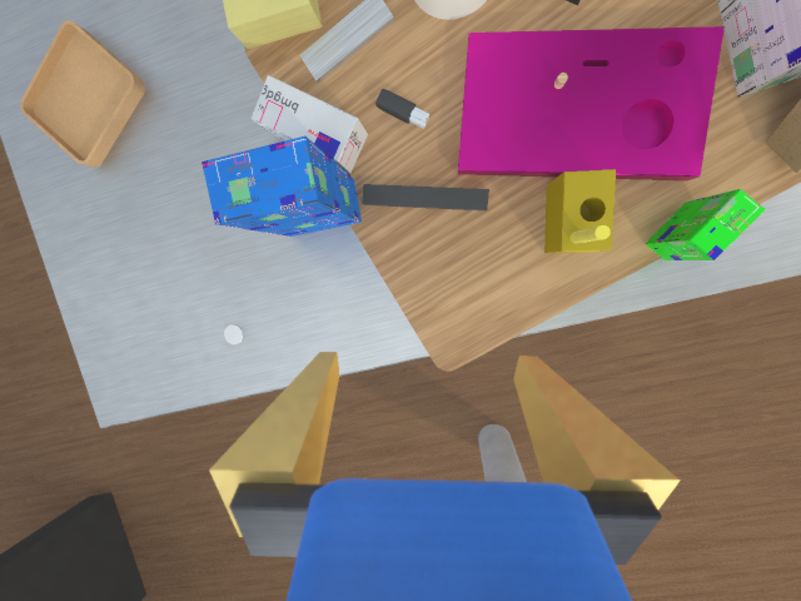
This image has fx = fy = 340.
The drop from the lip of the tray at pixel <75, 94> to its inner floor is 1cm.
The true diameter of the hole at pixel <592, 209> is 2cm.
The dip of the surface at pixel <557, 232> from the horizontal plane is 88°.
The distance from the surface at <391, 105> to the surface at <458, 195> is 10cm.
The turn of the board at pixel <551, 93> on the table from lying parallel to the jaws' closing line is 2°.
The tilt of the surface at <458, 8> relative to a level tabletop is 90°.
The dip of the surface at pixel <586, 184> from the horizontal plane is 0°.
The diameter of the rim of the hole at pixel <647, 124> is 4cm.
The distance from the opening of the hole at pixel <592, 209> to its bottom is 3cm.
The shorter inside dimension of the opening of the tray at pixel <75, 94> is 9cm.
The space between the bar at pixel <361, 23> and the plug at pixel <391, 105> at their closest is 5cm.
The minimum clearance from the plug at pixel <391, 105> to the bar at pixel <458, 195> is 5cm.
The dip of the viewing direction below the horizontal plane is 80°.
